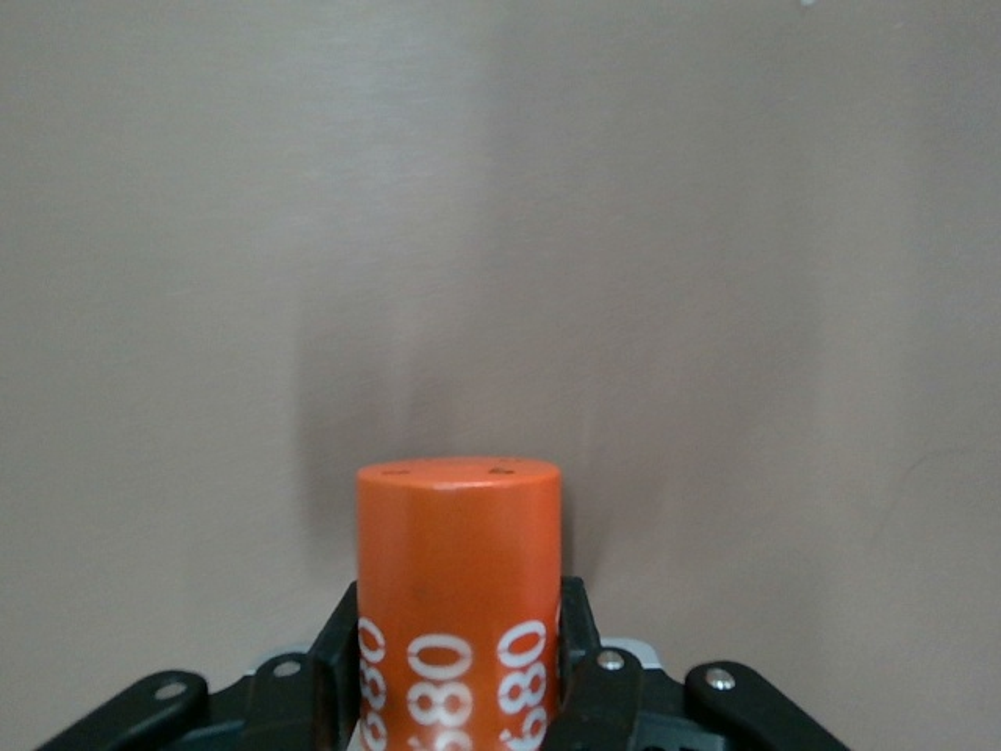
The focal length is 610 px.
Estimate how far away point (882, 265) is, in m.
0.172
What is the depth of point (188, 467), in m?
0.161
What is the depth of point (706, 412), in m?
0.169
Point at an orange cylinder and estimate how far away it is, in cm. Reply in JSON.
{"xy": [457, 532], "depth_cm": 11.7}
